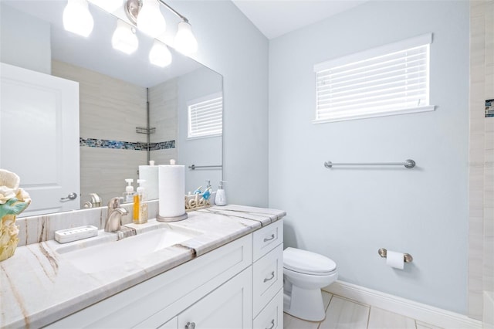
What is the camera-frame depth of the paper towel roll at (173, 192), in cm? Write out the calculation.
Edges: (171, 164), (171, 221)
Physical size across the line of sight ≈ 30.8 cm
Size in the image = 221 - 164 = 57 px
Focal length ≈ 220 px
Distance from the camera = focal length * physical size / size in the image = 220 * 30.8 / 57 = 118.9 cm
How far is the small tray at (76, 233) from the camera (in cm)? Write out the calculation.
Edges: (54, 238), (98, 229)
Physical size across the line of sight ≈ 18.1 cm
Size in the image = sqrt((98 - 54)^2 + (238 - 229)^2) = 45 px
Distance from the camera = focal length * physical size / size in the image = 220 * 18.1 / 45 = 88.5 cm
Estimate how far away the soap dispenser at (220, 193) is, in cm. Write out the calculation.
Edges: (220, 180), (222, 206)
Physical size across the line of sight ≈ 19.5 cm
Size in the image = sqrt((222 - 220)^2 + (206 - 180)^2) = 26 px
Distance from the camera = focal length * physical size / size in the image = 220 * 19.5 / 26 = 165.0 cm
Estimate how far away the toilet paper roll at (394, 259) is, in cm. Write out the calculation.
Edges: (395, 251), (395, 268)
Physical size across the line of sight ≈ 12.8 cm
Size in the image = 268 - 251 = 17 px
Distance from the camera = focal length * physical size / size in the image = 220 * 12.8 / 17 = 165.6 cm
